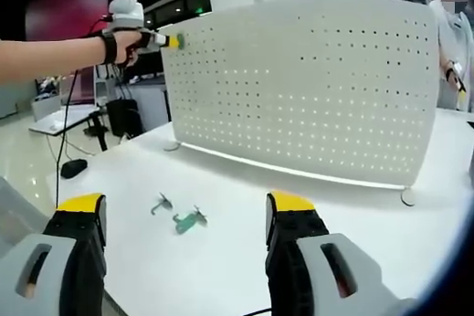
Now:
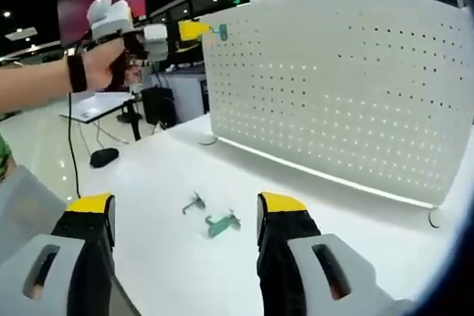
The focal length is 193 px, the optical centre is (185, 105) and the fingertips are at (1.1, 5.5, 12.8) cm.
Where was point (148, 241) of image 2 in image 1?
[122, 242]
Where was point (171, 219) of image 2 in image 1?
[142, 219]
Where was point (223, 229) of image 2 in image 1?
[190, 226]
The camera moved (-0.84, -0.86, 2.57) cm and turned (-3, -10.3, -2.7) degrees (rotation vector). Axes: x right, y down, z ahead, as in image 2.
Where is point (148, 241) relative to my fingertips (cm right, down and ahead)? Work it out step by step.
Same point in image 1: (122, 242)
Lens distortion: too large to triangulate
Depth by eye ≈ 25.8 cm
Right of the camera ≈ -6.2 cm
Down from the camera ≈ 22.6 cm
From the fingertips = (right, down, depth) − fingertips = (-6.2, 22.6, 25.8) − (1.1, 5.5, 12.8) = (-7.3, 17.1, 13.0) cm
Between the fingers? no
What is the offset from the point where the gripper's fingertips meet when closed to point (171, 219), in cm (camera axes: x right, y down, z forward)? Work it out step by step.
Same point in image 1: (142, 219)
Lens distortion: too large to triangulate
Depth by eye ≈ 30.7 cm
Right of the camera ≈ -2.6 cm
Down from the camera ≈ 20.8 cm
From the fingertips = (right, down, depth) − fingertips = (-2.6, 20.8, 30.7) − (1.1, 5.5, 12.8) = (-3.7, 15.3, 17.9) cm
Between the fingers? no
